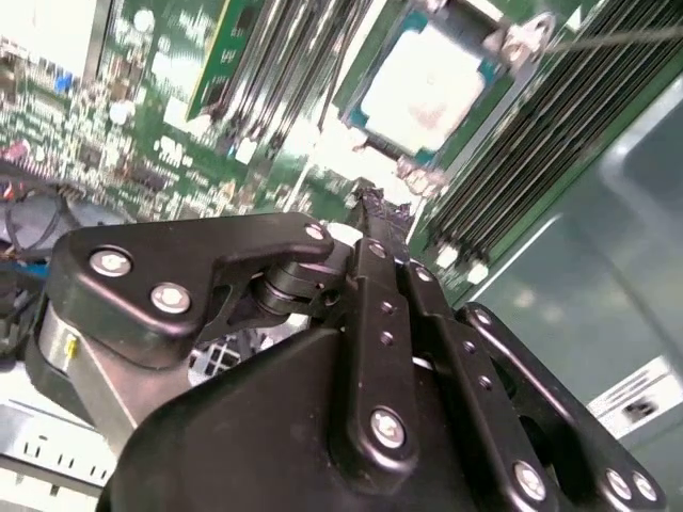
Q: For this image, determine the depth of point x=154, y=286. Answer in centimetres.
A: Close to 7.1 centimetres.
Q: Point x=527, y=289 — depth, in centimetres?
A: That's 21.0 centimetres.
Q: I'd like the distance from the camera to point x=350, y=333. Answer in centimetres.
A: Its depth is about 8.4 centimetres.
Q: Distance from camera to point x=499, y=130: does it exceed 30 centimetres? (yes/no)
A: No
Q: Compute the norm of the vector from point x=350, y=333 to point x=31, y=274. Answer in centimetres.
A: 20.4 centimetres
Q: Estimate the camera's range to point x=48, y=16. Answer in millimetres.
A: It's about 178 millimetres away.
